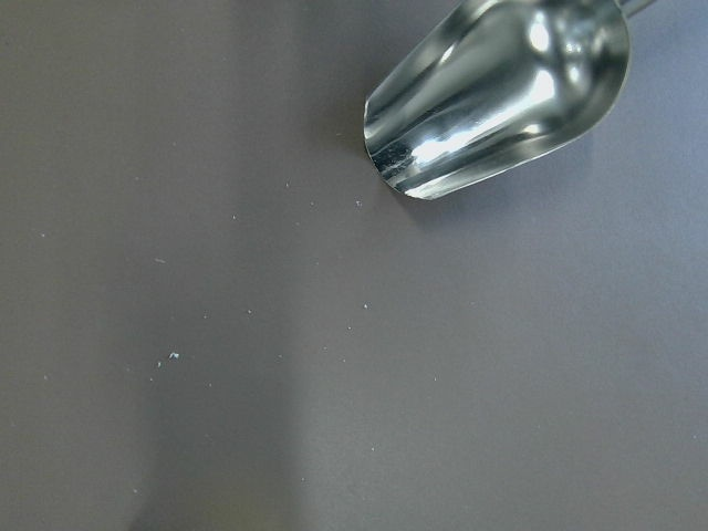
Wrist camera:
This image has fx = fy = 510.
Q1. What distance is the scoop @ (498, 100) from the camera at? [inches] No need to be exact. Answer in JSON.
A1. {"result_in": 11}

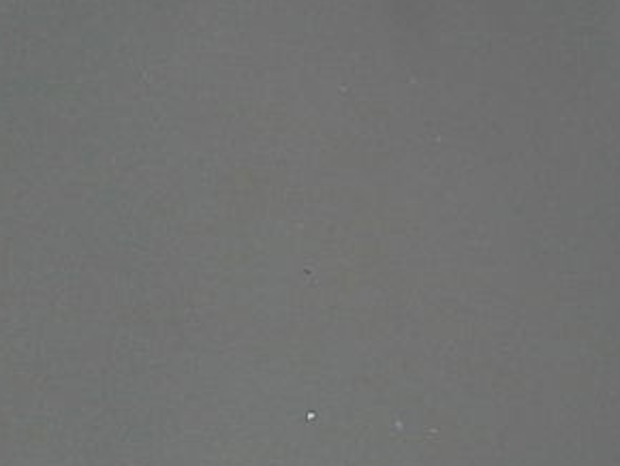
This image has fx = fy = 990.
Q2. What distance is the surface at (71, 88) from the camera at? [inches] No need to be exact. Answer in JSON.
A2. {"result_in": 18}

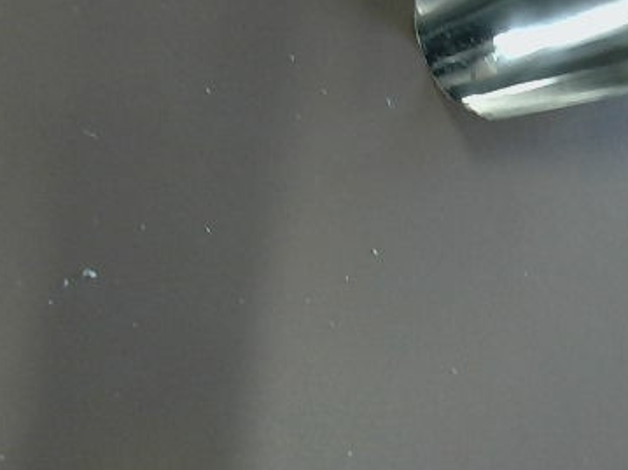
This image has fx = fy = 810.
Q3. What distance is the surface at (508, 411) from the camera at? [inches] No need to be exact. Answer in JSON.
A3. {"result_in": 14}

